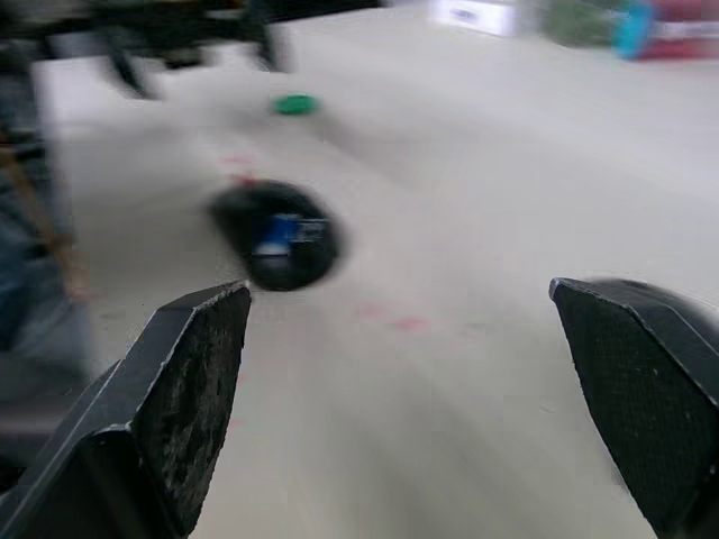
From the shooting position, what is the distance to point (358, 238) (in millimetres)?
276

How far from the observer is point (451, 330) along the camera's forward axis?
0.211 metres

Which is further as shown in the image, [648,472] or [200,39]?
[200,39]

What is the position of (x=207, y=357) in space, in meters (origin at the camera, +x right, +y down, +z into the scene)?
(-0.025, 0.016, 0.074)

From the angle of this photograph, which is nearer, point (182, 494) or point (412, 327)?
point (182, 494)

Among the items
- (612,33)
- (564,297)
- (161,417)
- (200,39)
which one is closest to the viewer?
(161,417)

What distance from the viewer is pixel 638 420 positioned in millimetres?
70

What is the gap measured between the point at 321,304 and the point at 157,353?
169mm

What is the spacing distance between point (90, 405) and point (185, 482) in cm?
1.8

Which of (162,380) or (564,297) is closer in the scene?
(162,380)

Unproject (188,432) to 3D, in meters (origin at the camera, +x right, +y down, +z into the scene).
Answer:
(-0.026, 0.025, 0.066)

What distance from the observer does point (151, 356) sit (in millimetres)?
63

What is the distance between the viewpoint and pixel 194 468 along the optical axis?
2.68 inches

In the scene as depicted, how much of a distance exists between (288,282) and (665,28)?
57.5 centimetres

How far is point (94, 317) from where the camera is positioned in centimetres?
23.2

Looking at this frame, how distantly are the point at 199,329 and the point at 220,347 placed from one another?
1.0cm

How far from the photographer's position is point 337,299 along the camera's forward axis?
0.235 metres

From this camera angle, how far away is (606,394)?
80mm

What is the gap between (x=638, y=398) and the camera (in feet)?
0.228

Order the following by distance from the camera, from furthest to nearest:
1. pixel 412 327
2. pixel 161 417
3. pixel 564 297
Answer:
pixel 412 327, pixel 564 297, pixel 161 417

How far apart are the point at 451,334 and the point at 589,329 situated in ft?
0.414

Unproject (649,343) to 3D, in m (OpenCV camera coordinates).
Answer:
(0.044, 0.012, 0.067)

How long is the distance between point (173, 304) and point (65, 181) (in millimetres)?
355
